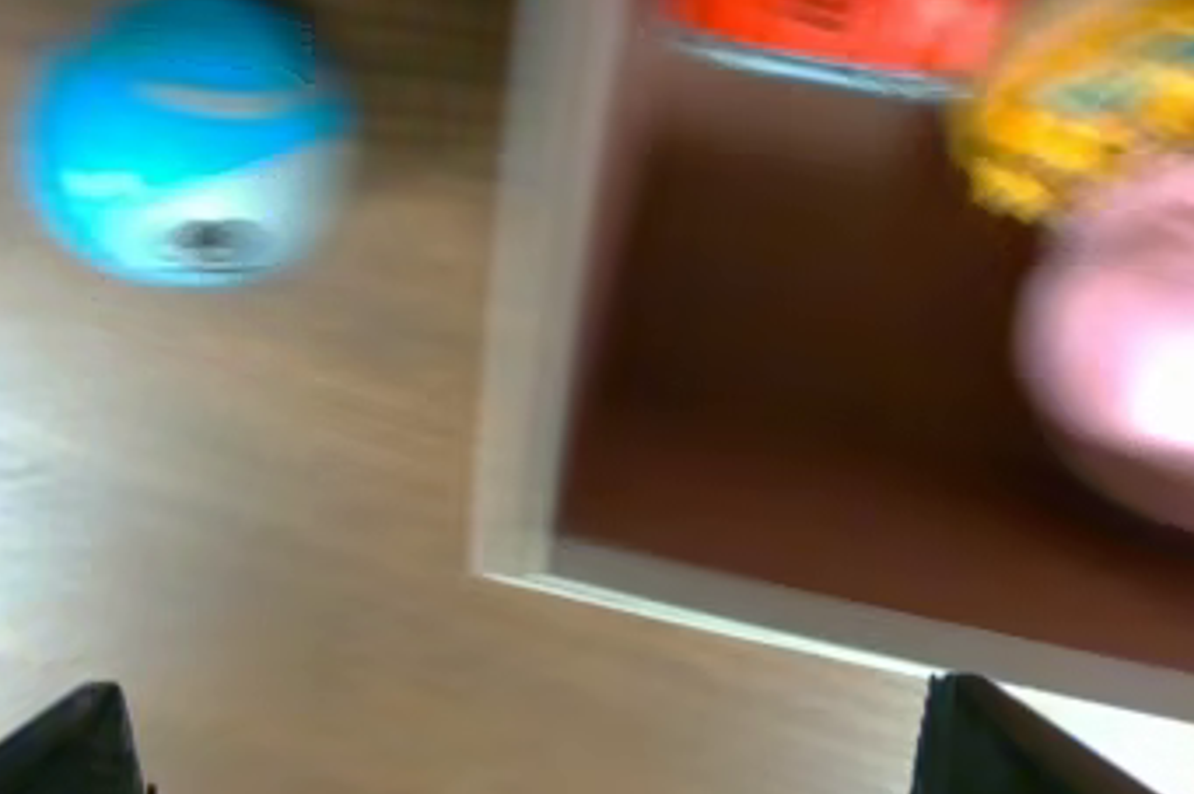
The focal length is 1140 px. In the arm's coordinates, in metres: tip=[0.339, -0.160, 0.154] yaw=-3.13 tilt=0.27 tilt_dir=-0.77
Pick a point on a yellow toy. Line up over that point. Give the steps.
Yellow toy: pixel (1157, 54)
Where the gripper would land: (681, 306)
Gap right in the picture: about 0.075 m
Gap up in the picture: about 0.055 m
Picture right, in the arm's axes = (cos(yaw), sin(yaw)) = (cos(-3.13), sin(-3.13)) = (-1.000, -0.012)
Picture up, in the arm's axes = (-sin(yaw), cos(yaw)) = (0.012, -1.000)
Move = gap right * picture right + gap up * picture up = 0.075 * (-1.000, -0.012) + 0.055 * (0.012, -1.000) = (-0.074, -0.056) m
New position = tip + move = (0.339, -0.160) + (-0.074, -0.056) = (0.265, -0.216) m
Distance to move = sqrt((-0.074)^2 + (-0.056)^2) = 0.093 m
Lined up to begin with (within 0.02 m)? 0.093 >= 0.02, so no
